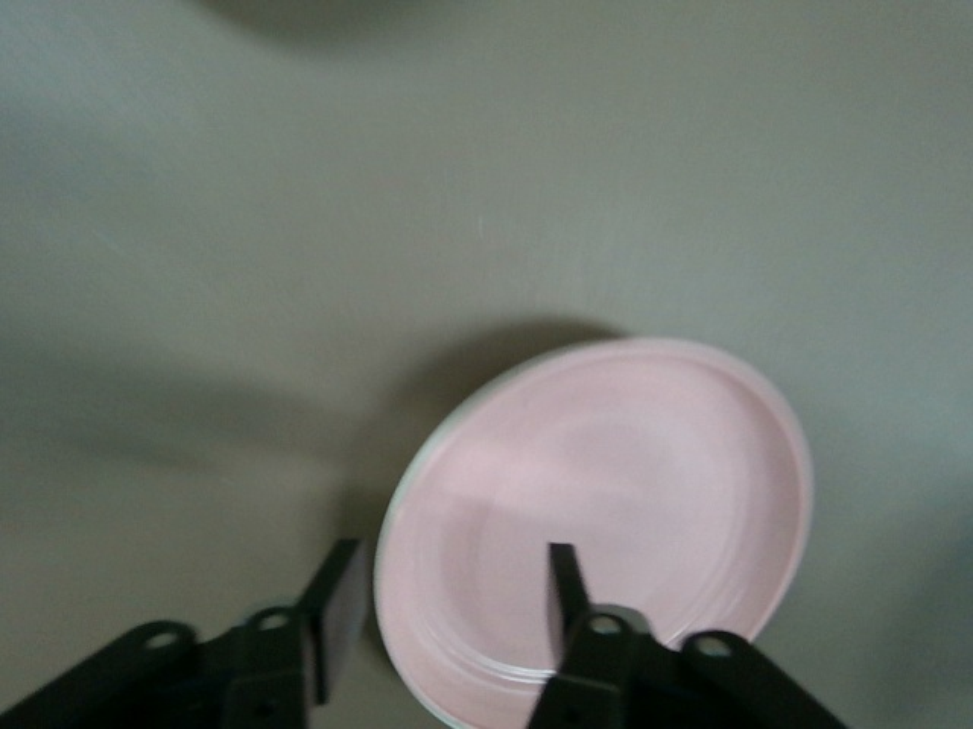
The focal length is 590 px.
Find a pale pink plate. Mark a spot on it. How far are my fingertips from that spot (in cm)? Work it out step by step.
Where the fingertips would meet: pixel (454, 593), depth ≈ 16.4 cm
Pale pink plate: pixel (654, 454), depth ≈ 25.8 cm
Ahead = object depth - fingertip depth = 25.8 - 16.4 = 9.4 cm
Right of the fingertips ≈ 8.2 cm
Down from the fingertips ≈ -2.5 cm
Total distance = √(ahead² + right² + down²) = √(9.4² + 8.2² + (-2.5)²) = 12.7 cm
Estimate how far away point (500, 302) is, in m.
0.243
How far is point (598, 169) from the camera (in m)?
0.241
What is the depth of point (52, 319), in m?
0.204
